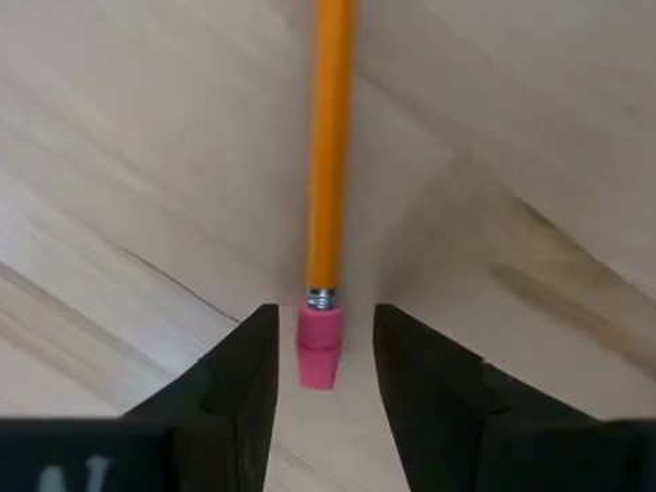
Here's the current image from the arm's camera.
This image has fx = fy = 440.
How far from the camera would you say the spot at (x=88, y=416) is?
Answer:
13.5 centimetres
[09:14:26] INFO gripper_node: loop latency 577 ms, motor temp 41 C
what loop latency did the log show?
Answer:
577 ms
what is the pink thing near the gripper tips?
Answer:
it's an eraser cap on the end of a pencil.
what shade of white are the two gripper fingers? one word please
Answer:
black
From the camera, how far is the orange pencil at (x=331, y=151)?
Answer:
9.6 centimetres
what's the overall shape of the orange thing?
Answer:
long, thin and straight
